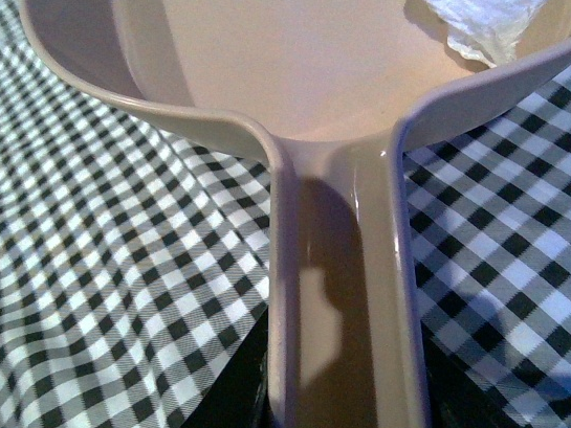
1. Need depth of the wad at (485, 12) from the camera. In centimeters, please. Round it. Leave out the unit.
16
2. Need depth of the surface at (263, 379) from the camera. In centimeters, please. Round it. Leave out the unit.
7
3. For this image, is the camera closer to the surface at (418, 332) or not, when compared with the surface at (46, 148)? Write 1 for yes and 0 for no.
1
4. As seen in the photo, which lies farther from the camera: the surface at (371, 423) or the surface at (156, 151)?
surface at (156, 151)
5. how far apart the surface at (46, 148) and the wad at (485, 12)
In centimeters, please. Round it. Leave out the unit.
34
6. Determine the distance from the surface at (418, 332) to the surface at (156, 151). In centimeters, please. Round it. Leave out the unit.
27
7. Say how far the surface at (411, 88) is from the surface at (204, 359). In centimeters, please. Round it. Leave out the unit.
16
